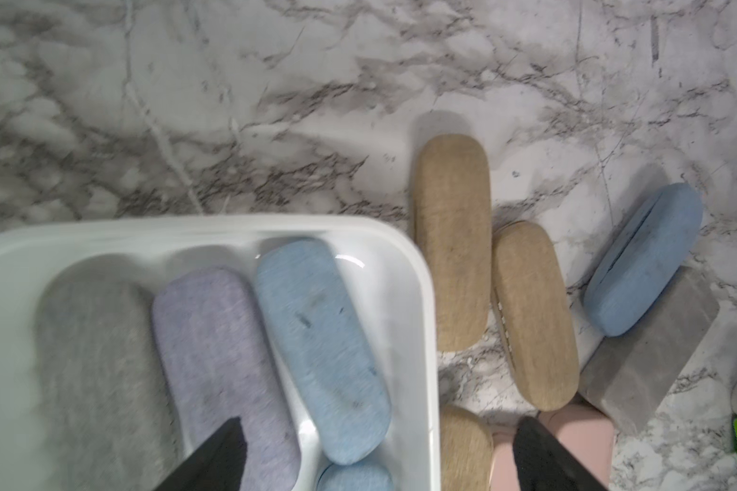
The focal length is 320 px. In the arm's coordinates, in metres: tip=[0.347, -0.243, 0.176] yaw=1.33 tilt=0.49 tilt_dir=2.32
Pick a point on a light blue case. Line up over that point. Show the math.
Light blue case: pixel (304, 300)
Spot straight below the gripper: (319, 320)
Offset right in the picture ≈ -0.010 m
Offset up in the picture ≈ 0.013 m
Picture right, in the arm's axes = (cos(yaw), sin(yaw)) = (cos(1.33), sin(1.33)) = (0.238, 0.971)
Picture up, in the arm's axes = (-sin(yaw), cos(yaw)) = (-0.971, 0.238)
Move = offset right × picture right + offset up × picture up = -0.010 × (0.238, 0.971) + 0.013 × (-0.971, 0.238) = (-0.015, -0.007) m
Goal = tip + move = (0.347, -0.243) + (-0.015, -0.007) = (0.332, -0.250) m
Length of the move = √((-0.015)² + (-0.007)²) = 0.017 m
Lined up before moving (within 0.02 m)? 0.017 < 0.02, so yes
